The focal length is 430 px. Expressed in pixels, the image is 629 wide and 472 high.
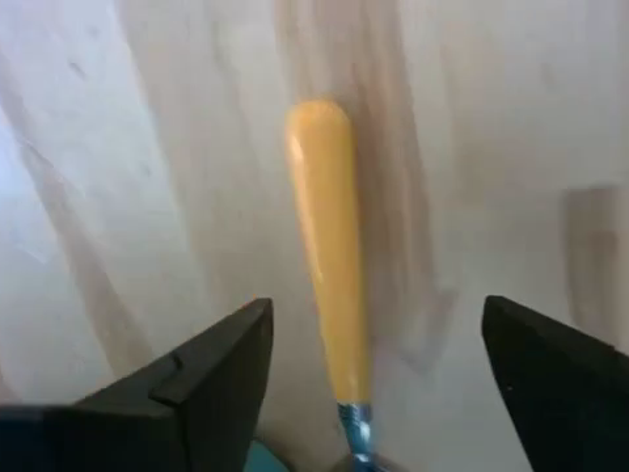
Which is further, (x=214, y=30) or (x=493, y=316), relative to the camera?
(x=214, y=30)

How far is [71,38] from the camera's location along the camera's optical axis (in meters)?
0.128

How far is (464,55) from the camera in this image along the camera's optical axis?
11.5cm

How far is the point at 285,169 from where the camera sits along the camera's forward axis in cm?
13.1

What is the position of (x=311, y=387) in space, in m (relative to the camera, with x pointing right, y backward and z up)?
(-0.001, -0.154, -0.055)

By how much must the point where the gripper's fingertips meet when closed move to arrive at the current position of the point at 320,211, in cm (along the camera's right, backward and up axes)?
(-1.5, -2.0, 2.7)

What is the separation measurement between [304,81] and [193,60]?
0.108 ft

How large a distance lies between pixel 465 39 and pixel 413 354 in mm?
100

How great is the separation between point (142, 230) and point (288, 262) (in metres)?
0.050

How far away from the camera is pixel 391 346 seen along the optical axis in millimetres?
145

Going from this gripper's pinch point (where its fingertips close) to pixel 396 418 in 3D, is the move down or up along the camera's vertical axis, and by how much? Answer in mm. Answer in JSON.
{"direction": "down", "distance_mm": 47}

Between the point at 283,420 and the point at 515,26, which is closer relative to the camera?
the point at 515,26

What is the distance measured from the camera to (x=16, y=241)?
152 mm

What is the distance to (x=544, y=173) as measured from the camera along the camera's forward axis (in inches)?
4.76

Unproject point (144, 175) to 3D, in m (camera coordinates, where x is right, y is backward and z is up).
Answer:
(-0.054, -0.138, 0.019)

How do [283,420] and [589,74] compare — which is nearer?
[589,74]

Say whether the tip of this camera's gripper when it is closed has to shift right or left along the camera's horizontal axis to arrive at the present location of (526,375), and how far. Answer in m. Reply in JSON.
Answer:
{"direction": "right", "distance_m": 0.026}

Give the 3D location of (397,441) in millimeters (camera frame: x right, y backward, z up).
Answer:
(31, -157, -77)

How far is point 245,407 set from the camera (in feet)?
0.280

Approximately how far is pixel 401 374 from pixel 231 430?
8.4cm

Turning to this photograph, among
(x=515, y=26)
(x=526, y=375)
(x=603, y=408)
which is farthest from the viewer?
(x=515, y=26)

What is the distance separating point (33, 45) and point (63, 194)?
45 mm

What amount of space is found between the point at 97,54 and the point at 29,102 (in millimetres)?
28

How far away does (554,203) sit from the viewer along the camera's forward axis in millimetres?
123

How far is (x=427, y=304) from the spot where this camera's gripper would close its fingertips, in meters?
0.037

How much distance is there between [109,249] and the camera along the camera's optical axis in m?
0.148

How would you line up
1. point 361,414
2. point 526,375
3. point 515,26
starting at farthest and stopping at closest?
1. point 361,414
2. point 515,26
3. point 526,375
